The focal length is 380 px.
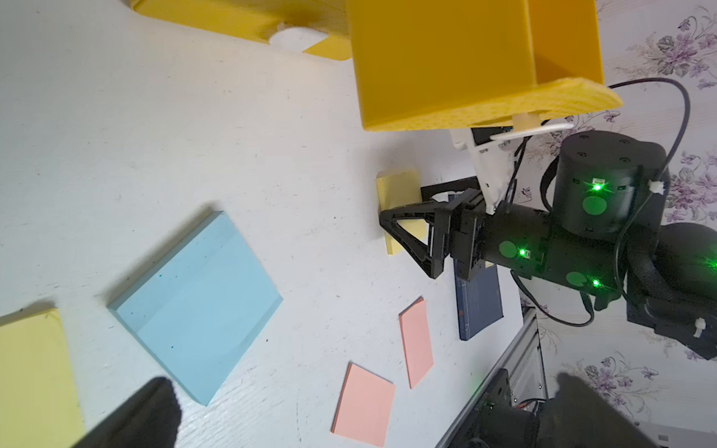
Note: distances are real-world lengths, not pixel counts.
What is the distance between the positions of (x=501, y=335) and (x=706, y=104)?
0.50m

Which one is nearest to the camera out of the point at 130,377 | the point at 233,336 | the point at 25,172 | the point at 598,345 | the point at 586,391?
the point at 586,391

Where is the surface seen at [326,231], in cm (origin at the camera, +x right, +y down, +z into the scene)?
(-2.7, 0.5, 33.3)

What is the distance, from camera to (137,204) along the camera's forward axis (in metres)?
0.22

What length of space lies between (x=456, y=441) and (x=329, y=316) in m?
0.28

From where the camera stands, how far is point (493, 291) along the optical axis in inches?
23.55

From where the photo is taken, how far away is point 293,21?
0.813ft

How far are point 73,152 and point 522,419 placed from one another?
55.3 cm

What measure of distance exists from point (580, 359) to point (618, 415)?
84.1cm

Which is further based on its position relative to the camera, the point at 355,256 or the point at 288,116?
the point at 355,256

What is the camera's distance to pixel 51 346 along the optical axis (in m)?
0.19

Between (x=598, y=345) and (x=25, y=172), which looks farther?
(x=598, y=345)

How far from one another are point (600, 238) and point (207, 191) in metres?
0.29

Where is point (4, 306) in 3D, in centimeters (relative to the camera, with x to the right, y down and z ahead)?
(-15.7, 3.3, 17.9)

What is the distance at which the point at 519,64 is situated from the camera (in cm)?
9.3

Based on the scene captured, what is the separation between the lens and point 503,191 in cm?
34.1

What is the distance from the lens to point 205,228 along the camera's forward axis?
23.9 cm

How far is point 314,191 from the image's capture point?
324 mm

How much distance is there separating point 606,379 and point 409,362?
576 mm

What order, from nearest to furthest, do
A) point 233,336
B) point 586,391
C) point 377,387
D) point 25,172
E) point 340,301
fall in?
1. point 586,391
2. point 25,172
3. point 233,336
4. point 340,301
5. point 377,387

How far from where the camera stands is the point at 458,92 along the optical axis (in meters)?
0.10

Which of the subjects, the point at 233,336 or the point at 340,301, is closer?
the point at 233,336

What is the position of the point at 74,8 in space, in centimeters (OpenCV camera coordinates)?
(-14.9, -10.6, 19.4)
